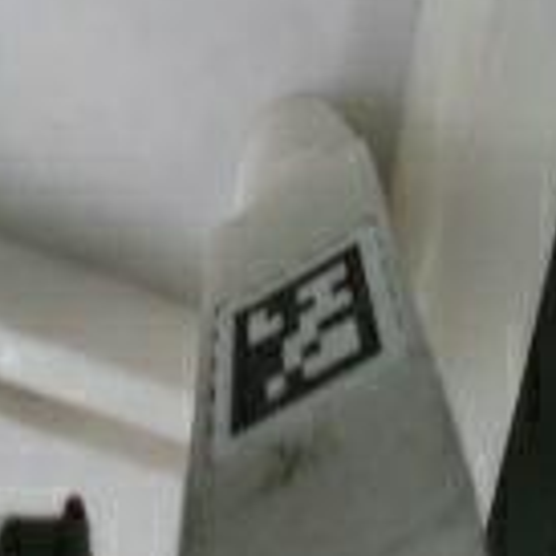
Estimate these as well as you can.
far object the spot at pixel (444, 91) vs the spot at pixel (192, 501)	The spot at pixel (444, 91)
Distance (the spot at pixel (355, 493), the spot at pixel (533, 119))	75 mm
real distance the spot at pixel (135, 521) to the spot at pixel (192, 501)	69 mm
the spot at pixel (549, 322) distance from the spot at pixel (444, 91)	60 mm
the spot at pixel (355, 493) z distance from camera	67 mm
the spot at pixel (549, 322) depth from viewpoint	162 mm
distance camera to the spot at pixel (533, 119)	122 mm
